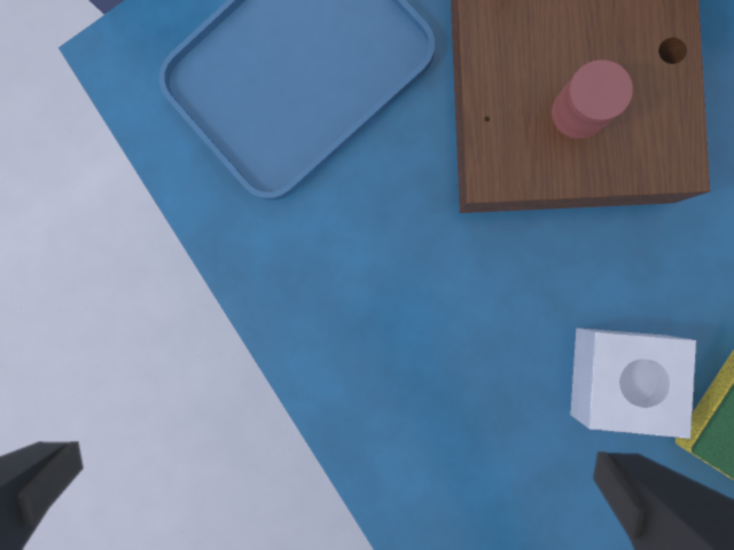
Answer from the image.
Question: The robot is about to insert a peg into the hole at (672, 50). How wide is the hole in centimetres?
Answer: 1.9

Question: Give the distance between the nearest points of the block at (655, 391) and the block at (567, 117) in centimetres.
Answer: 9.5

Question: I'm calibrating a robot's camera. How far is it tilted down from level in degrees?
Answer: 85

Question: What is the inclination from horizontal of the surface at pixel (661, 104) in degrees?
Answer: 0

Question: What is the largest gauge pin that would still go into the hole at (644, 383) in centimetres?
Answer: 3.4

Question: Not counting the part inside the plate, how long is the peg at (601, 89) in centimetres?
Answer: 3.9

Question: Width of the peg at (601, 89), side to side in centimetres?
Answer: 3.8

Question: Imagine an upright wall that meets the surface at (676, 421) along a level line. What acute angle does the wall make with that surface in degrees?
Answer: 90

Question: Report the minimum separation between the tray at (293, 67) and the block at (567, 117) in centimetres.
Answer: 1.5

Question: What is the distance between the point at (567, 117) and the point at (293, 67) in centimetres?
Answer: 22.1

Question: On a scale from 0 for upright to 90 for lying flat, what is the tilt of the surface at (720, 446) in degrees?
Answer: 90

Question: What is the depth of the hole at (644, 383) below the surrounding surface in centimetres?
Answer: 1.7

